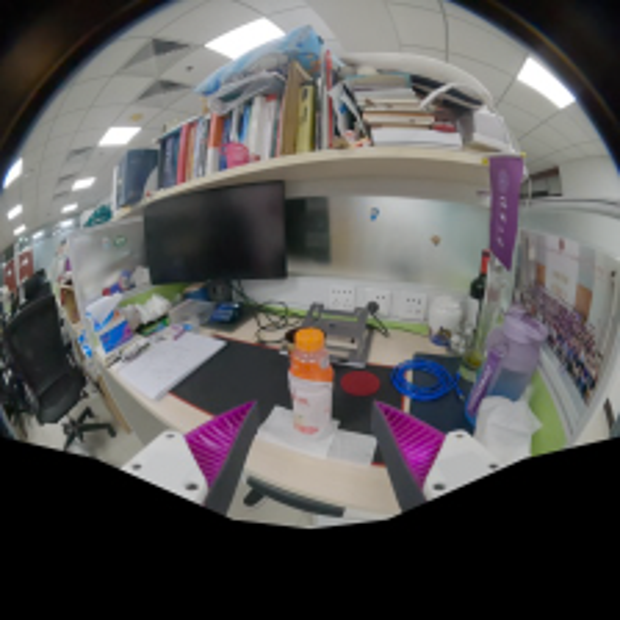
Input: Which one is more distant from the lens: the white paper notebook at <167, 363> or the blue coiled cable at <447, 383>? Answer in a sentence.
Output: As for the white paper notebook at <167, 363> and the blue coiled cable at <447, 383>, the farther away is the white paper notebook.
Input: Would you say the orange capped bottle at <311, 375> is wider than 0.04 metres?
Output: yes
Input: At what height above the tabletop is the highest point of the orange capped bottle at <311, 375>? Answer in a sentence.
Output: Measured up from the tabletop, the highest point of the orange capped bottle at <311, 375> is at 0.197 metres.
